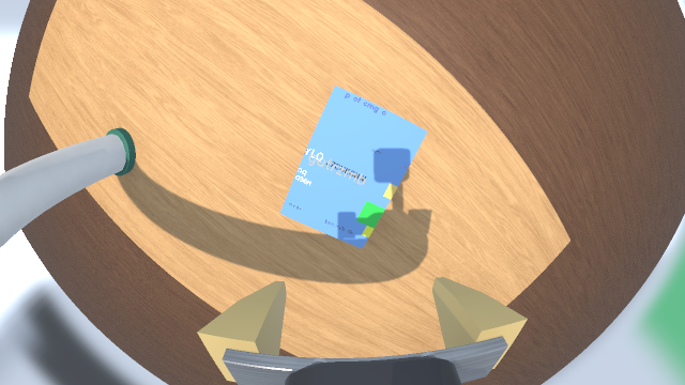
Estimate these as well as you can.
**Question:** distance camera point x=439, y=80
Report lengths in mm. No need to be exact.
**Answer:** 302 mm

**Question:** By what amount is point x=533, y=125 deeper than point x=140, y=17, in mm? No need to be exact.
**Answer:** 853 mm

**Question:** Does the gap between the lens and the book seen at x=351, y=168 exceed 800 mm? (Y/N)
**Answer:** N

**Question:** Can you measure the book seen at x=351, y=168 to point x=335, y=160, in mm? No need to be exact.
**Answer:** 23 mm

**Question:** Distance between point x=140, y=17 and point x=533, y=125 please
Report lengths in mm. No need to be exact.
**Answer:** 1671 mm

**Question:** How far away from the viewer does point x=335, y=160 sit, in mm? No need to be exact.
**Answer:** 324 mm

**Question:** what is distance of point x=174, y=183 to the camera
Report lengths in mm. No need to be exact.
**Answer:** 367 mm

**Question:** Would you say point x=364, y=162 lies more than 100 mm from where the camera is? (Y/N)
**Answer:** Y

